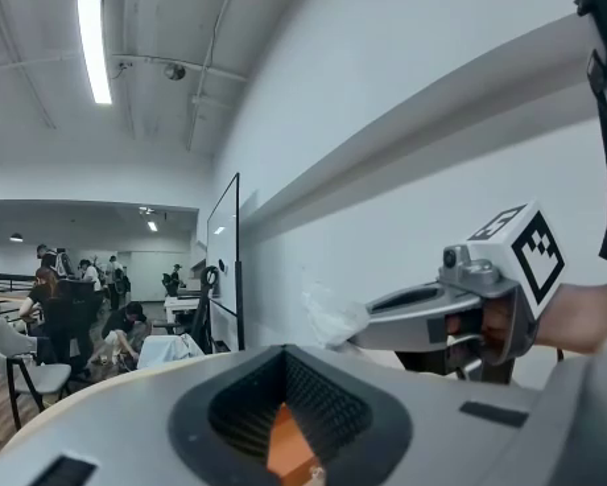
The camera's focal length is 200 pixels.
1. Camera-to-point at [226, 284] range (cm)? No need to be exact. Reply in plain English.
Somewhere near 130 cm.
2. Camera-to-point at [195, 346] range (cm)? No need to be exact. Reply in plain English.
Somewhere near 120 cm.
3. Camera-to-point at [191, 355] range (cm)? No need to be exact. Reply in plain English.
Somewhere near 112 cm.
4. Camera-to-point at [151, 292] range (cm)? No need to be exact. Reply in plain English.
Somewhere near 383 cm.
